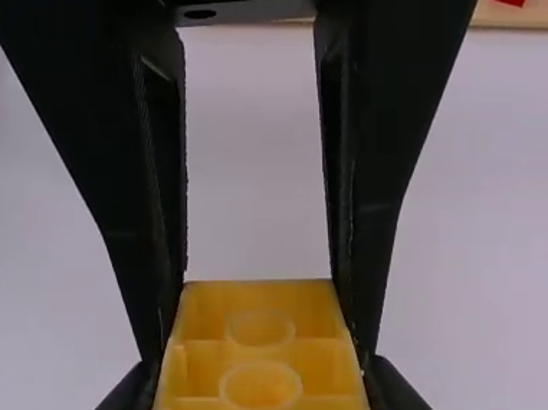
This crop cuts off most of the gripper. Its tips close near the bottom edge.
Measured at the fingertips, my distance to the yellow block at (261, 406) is 0.7 cm.
